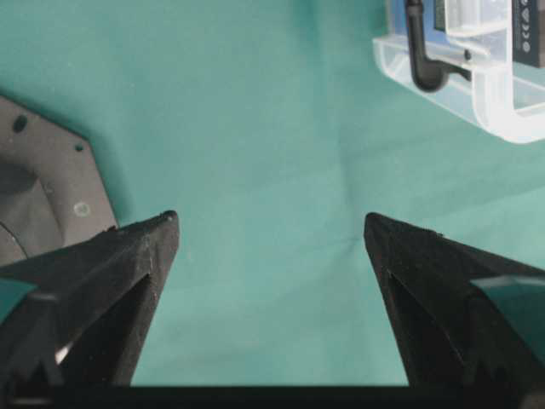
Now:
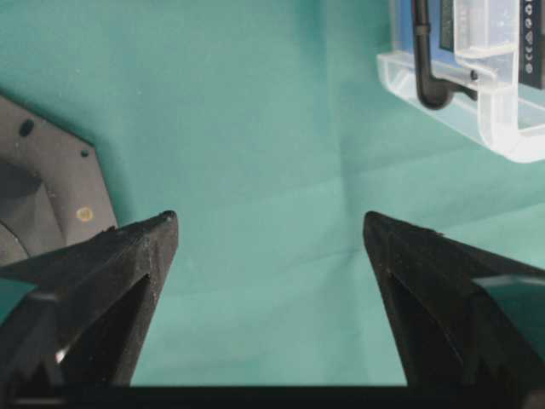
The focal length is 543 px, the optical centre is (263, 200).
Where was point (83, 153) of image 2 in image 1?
[77, 148]
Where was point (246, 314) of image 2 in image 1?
[248, 306]
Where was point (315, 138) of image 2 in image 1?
[312, 126]
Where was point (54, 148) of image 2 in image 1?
[48, 143]
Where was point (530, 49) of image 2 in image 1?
[526, 27]
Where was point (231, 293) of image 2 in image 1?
[232, 285]
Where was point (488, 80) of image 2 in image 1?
[481, 59]
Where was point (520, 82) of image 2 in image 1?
[516, 60]
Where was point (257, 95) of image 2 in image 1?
[252, 83]
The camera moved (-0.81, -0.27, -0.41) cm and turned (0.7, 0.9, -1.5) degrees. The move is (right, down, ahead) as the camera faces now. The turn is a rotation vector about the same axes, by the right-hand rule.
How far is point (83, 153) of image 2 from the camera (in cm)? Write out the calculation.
Match in image 1: (77, 148)
Lens distortion: small
Without the rotation = (77, 148) rotated by (-0.7, -0.9, 1.5) degrees = (69, 149)
Shift in x = 69 - 83 = -14 px
Pixels from centre = 69 - 263 = -194 px
Depth = (focal length * move right - pixels from centre * move ahead) / shift = (543 * (-0.81) - (-194) * (-0.41)) / (-14) = (-439.83 - 79.54) / (-14) = -519.37 / (-14) = 37.1 cm
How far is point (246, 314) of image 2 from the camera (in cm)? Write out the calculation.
Match in image 1: (248, 306)
Lens distortion: small
Without the rotation = (248, 306) rotated by (-0.7, -0.9, 1.5) degrees = (237, 312)
Shift in x = 237 - 246 = -9 px, too small to triangulate
Depth by eye ≈ 47.1 cm
